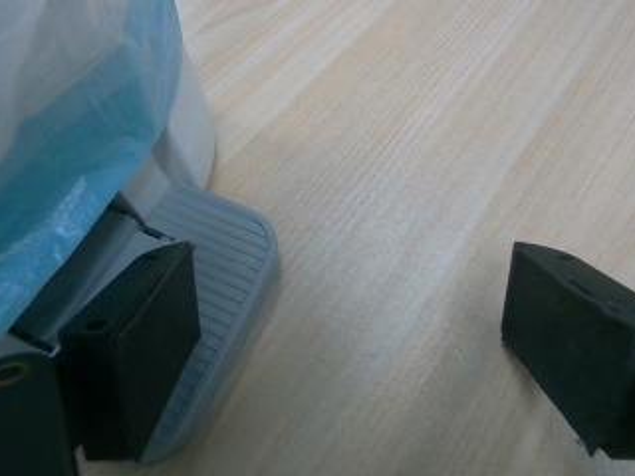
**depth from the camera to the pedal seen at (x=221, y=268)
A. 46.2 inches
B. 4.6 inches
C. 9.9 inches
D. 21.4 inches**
B

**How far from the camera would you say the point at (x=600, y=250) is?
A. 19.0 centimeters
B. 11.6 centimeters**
B

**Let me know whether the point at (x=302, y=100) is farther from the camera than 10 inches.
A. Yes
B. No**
B

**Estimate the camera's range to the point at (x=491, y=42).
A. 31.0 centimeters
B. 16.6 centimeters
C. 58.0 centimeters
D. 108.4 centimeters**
B

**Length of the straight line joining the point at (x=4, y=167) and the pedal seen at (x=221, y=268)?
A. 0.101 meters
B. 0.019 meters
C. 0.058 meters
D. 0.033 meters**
C

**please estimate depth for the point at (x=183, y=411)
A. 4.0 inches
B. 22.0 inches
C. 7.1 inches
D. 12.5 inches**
A

